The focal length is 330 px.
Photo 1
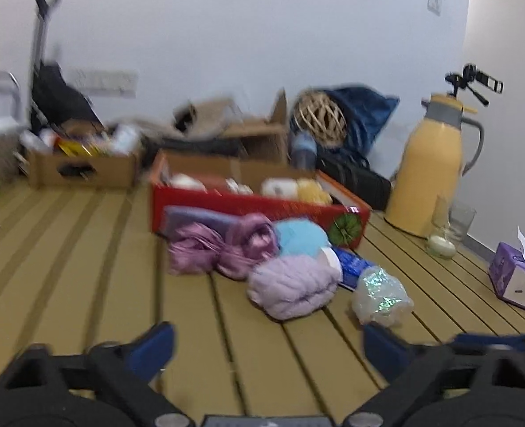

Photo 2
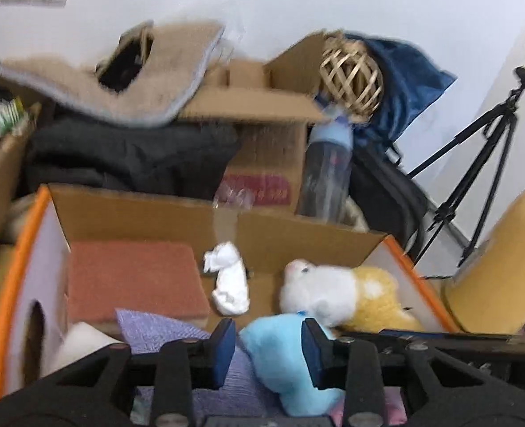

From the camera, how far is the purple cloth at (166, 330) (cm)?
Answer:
17.5
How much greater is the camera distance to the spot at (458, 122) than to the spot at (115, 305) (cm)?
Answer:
88.1
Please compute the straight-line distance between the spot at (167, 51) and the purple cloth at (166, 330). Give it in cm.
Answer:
38.6
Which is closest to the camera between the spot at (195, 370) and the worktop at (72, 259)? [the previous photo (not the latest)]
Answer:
spot at (195, 370)
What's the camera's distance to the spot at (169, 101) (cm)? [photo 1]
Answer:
110.7
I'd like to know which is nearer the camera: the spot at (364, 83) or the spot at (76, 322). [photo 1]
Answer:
spot at (76, 322)
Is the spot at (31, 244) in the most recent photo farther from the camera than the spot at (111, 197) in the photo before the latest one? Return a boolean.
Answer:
False
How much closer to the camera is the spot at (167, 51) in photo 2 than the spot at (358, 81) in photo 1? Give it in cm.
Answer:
83.4
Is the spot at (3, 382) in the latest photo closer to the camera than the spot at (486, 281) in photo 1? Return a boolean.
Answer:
True
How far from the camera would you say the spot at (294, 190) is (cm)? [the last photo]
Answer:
48.2
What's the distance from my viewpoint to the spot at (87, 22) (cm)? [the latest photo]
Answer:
56.1
